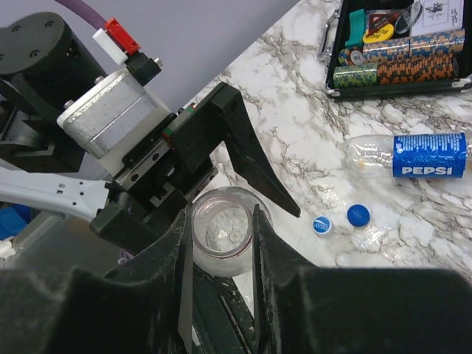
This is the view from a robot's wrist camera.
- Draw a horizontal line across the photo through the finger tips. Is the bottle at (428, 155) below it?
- Nope.
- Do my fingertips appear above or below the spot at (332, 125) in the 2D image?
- The fingertips appear below the spot at (332, 125) in the 2D image.
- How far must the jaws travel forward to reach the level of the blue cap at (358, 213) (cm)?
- About 14.2 cm.
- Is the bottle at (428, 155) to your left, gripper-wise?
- nope
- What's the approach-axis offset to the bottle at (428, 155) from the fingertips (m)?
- Still 0.167 m.
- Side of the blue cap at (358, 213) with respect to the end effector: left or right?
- The blue cap at (358, 213)? right.
